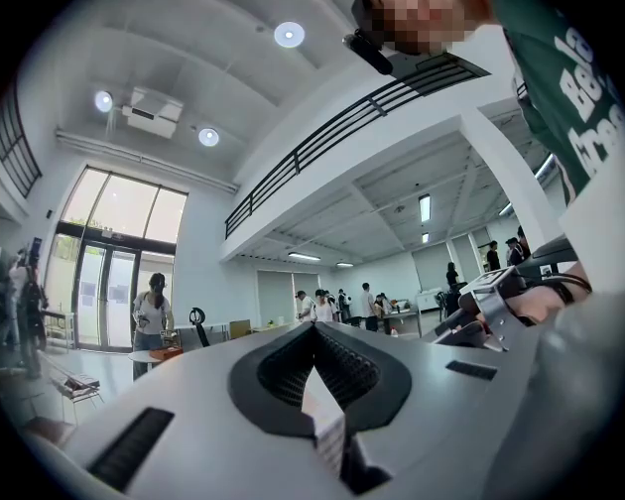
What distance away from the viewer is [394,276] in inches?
211.50

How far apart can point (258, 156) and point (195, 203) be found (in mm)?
2184

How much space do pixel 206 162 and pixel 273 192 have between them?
3.046m

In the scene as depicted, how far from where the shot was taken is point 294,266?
227.68 inches

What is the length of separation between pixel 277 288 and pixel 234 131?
4.843 metres

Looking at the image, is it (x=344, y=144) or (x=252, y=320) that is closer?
(x=344, y=144)

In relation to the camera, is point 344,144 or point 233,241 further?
point 233,241

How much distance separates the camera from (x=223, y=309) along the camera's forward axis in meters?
3.350

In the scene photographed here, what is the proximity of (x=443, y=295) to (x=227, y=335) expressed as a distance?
588.1 centimetres

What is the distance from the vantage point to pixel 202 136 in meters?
2.531

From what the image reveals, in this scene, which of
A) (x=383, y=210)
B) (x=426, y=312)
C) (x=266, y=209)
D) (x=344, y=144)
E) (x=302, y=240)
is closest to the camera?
(x=344, y=144)

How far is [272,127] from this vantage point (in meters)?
3.078

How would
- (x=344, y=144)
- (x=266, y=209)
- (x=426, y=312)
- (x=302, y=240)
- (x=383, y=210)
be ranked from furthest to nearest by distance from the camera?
(x=426, y=312)
(x=302, y=240)
(x=383, y=210)
(x=266, y=209)
(x=344, y=144)

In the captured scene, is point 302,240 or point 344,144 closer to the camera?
point 344,144

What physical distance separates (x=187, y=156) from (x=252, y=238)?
344.9 centimetres

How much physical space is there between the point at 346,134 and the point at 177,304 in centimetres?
458.9

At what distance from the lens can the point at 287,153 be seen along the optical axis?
8.839ft

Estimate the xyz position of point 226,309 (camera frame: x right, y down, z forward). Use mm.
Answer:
(-2208, 1526, 3407)

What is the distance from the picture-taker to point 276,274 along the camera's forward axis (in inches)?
200.66

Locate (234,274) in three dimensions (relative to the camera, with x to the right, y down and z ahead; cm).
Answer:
(-217.8, 68.3, 388.9)

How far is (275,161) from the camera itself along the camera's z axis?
2.955 m

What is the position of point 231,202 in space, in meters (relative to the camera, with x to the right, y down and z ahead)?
(-2.601, -1.520, 4.361)

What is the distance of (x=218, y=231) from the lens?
383.9 centimetres
